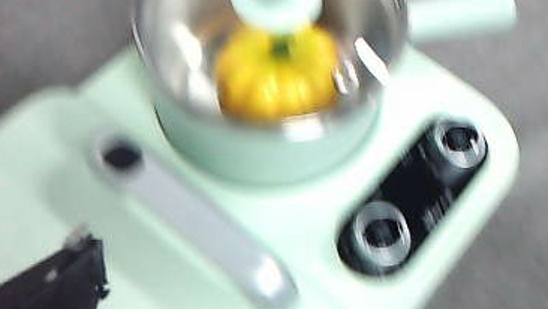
> lateral delta fingertips to the pumpkin @ x=276, y=72
Give it in cm. Don't use digits.
Left four centimetres
> Teleop check — nudging the hand 10 centimetres forward, would it still be short of the pumpkin @ x=276, y=72? Yes or no?
Yes
